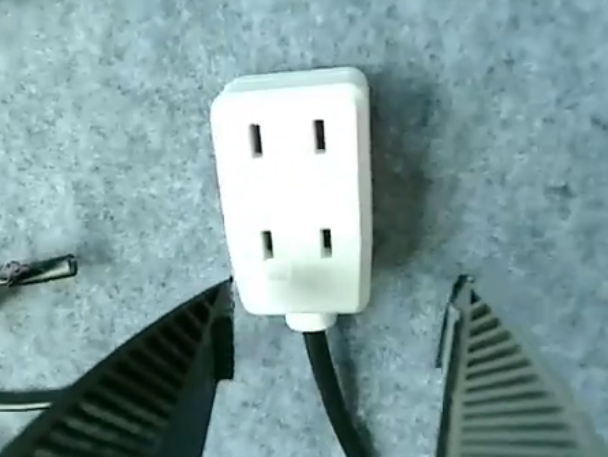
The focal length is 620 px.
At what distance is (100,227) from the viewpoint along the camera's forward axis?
153mm

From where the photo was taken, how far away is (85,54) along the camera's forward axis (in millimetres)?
137

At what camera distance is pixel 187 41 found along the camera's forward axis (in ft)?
0.434

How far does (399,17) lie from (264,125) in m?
0.035

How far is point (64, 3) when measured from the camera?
0.438 ft

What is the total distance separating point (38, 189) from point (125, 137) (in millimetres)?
29

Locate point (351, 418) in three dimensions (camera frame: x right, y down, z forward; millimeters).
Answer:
(12, 49, 163)

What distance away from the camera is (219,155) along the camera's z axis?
0.398 feet

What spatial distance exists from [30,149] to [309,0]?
0.077 m

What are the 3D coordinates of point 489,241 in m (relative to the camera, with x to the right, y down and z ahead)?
(0.041, 0.003, 0.138)

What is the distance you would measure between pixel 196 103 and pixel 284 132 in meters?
0.030

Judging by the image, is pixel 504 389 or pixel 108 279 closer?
pixel 504 389

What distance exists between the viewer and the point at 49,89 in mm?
142

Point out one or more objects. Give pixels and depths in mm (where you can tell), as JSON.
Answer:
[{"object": "white outlet", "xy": [291, 194], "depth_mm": 122}, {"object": "round black cord", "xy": [349, 448]}]

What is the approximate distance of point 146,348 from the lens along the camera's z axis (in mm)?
107

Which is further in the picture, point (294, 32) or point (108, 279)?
point (108, 279)

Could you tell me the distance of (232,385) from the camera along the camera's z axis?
0.541 ft

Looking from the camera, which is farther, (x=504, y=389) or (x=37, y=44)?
(x=37, y=44)
